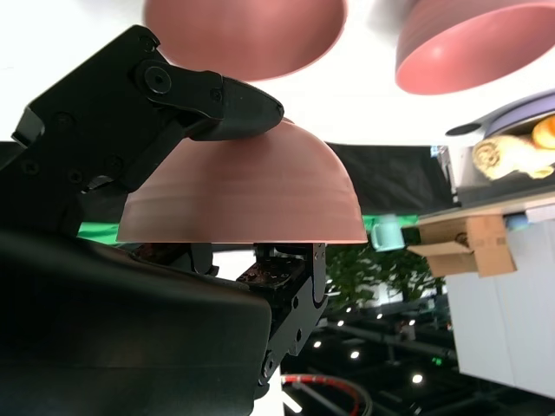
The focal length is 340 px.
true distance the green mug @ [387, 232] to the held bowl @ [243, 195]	87.3 cm
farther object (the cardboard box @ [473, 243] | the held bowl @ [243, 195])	the cardboard box
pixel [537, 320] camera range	171.1 cm
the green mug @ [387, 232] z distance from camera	93.3 cm
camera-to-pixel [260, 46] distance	24.4 cm
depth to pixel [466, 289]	207.1 cm
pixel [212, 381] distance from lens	7.4 cm
